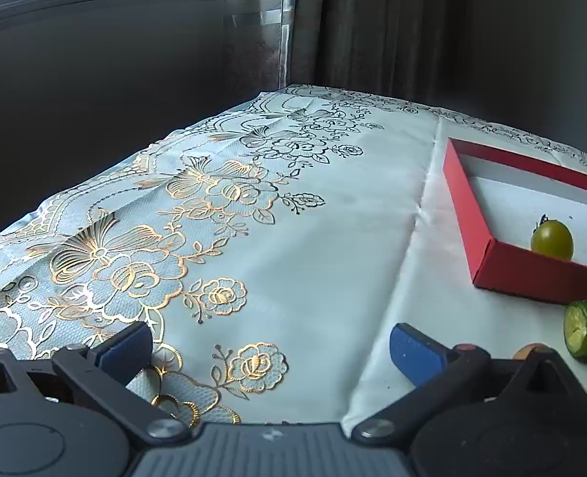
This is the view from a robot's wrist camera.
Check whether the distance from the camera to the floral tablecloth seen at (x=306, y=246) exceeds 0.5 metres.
No
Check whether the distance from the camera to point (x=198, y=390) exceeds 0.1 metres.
Yes
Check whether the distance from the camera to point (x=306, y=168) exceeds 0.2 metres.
Yes
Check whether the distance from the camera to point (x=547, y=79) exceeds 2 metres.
No
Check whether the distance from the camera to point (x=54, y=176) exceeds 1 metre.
No
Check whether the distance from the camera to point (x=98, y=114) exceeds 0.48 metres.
Yes
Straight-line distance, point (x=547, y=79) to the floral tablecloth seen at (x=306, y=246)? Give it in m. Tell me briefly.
Straight-line distance, point (x=547, y=79) to the floral tablecloth seen at (x=306, y=246): 1.229 metres.
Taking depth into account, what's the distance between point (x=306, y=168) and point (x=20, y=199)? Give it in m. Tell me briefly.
The vector from point (x=306, y=168) to point (x=20, y=199) has a length of 0.623 metres.
